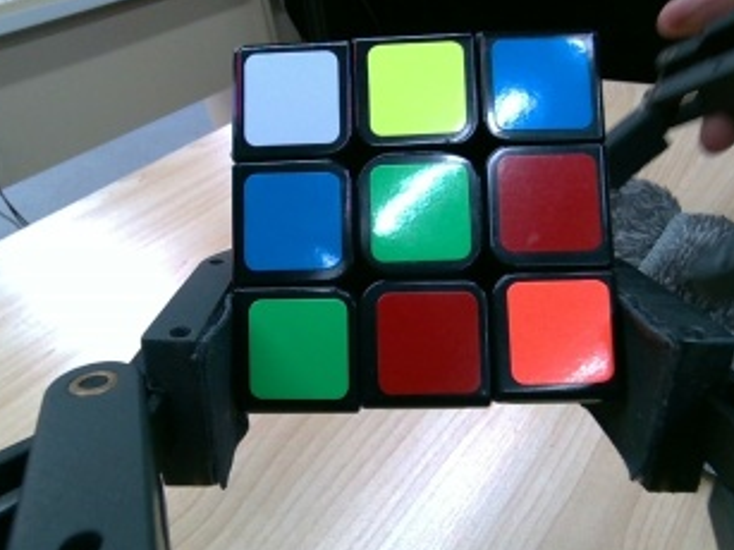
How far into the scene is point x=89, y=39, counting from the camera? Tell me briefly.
The distance from the camera to point x=89, y=39 is 140.2 cm.

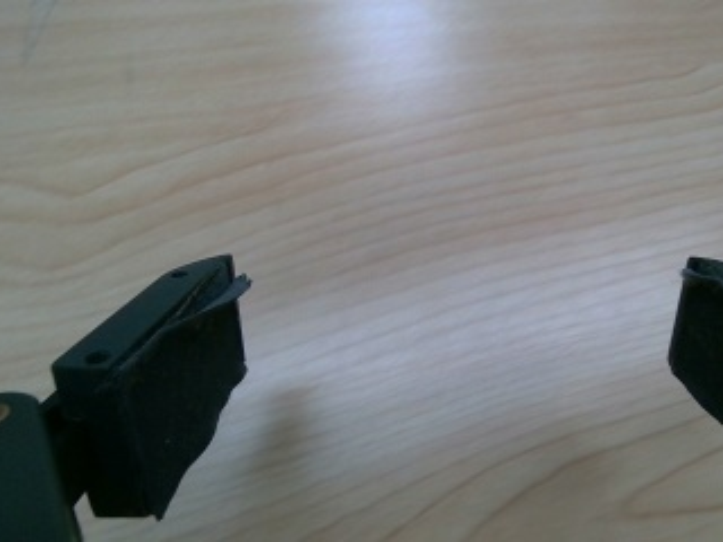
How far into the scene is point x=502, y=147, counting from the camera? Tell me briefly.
The distance from the camera to point x=502, y=147 is 15.8 cm.

